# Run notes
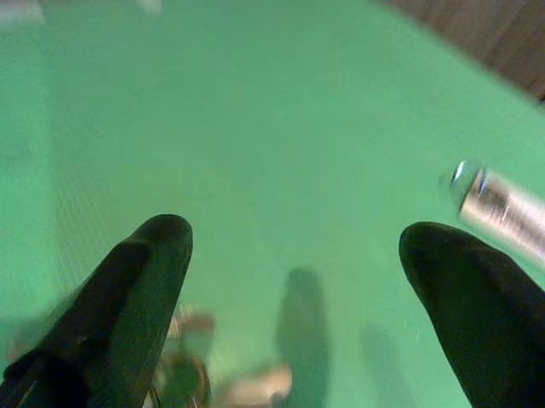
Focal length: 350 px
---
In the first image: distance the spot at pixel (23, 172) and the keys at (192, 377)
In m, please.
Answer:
0.137
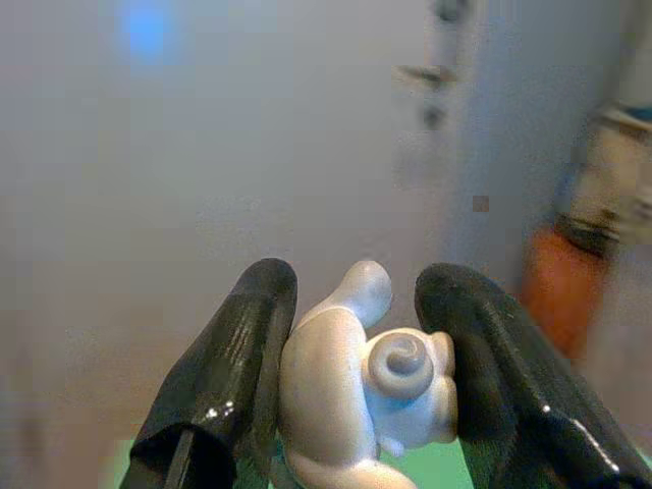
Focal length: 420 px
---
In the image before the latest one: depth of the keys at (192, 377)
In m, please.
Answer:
0.134
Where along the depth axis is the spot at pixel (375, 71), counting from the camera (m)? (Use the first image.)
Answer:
0.292
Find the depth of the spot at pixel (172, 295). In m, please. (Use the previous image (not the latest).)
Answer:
0.090
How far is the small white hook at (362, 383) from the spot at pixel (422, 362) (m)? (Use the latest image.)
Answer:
0.011
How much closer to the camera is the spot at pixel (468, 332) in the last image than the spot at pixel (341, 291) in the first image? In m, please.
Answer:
0.091
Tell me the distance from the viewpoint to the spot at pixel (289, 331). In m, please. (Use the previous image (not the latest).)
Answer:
0.151
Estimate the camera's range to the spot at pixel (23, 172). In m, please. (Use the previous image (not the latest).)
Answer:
0.179
